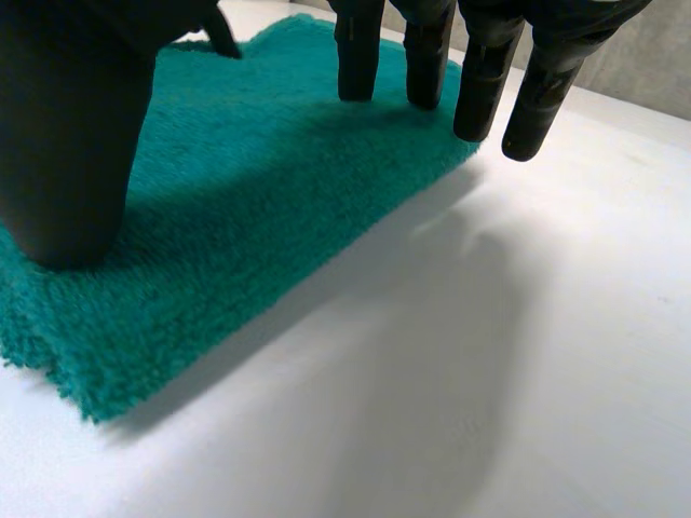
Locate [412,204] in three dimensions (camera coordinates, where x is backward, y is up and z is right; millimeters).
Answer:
(-292, 35, 49)

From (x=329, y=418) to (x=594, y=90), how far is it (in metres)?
0.55

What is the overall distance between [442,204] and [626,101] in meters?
0.38

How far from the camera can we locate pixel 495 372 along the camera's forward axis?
8.12 inches

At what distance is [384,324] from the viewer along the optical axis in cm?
21.9

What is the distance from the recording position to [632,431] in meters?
0.20

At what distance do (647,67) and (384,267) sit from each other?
18.37 inches

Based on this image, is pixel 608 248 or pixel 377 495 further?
pixel 608 248

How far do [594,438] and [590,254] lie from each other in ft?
0.42

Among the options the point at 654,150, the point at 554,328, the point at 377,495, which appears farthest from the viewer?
the point at 654,150

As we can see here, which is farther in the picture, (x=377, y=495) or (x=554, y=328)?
(x=554, y=328)

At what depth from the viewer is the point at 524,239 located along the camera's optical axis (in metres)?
0.28

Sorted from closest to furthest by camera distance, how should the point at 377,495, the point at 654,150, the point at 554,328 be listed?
the point at 377,495, the point at 554,328, the point at 654,150

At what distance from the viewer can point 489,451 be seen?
0.590 feet

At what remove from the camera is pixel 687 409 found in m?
0.20

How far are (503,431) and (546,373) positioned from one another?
0.135 feet

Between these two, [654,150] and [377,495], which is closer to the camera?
[377,495]

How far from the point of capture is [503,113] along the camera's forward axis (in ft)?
1.50

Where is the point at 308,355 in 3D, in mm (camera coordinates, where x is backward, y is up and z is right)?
(-203, -48, -16)

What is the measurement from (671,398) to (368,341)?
0.499 ft

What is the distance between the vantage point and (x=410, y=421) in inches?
7.29

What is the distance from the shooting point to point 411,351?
0.687 ft

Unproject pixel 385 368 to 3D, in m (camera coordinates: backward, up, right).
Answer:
(-0.202, -0.054, 0.021)
